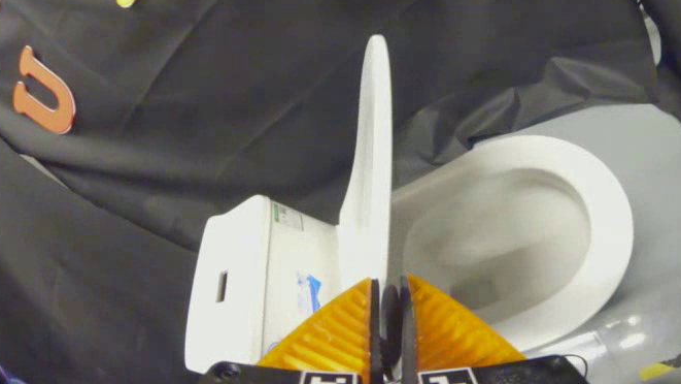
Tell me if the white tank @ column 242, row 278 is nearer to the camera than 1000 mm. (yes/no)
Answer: Yes.
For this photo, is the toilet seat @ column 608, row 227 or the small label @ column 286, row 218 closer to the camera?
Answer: Should be the toilet seat.
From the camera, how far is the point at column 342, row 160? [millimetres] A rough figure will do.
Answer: Approximately 1134 mm.
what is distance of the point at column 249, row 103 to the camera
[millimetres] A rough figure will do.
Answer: Around 909 mm.
